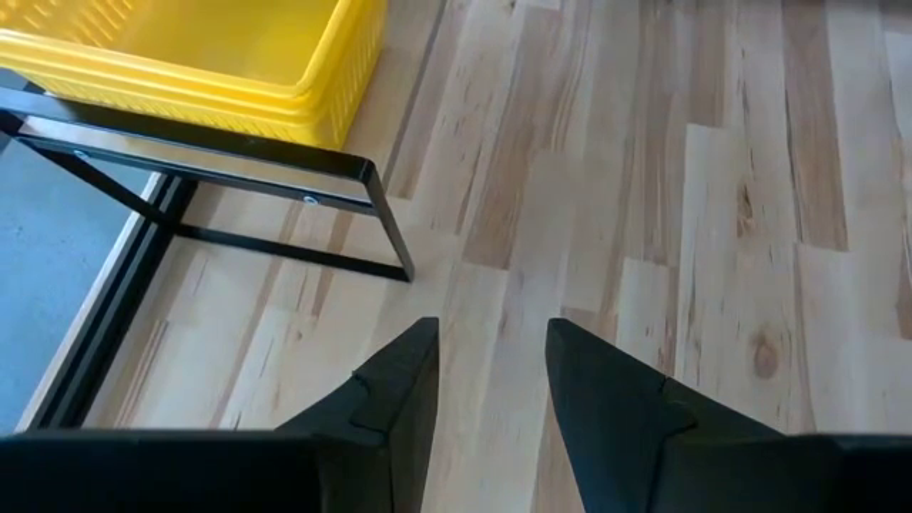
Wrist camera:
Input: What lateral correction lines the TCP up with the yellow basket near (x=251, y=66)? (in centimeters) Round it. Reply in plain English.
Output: Lining my fingers up with the yellow basket near (x=251, y=66) takes a sideways move of 12 centimeters to the left.
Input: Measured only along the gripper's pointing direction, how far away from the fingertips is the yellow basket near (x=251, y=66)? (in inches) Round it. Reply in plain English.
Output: The fingertips would come level with the yellow basket near (x=251, y=66) after a forward move of 6 inches.
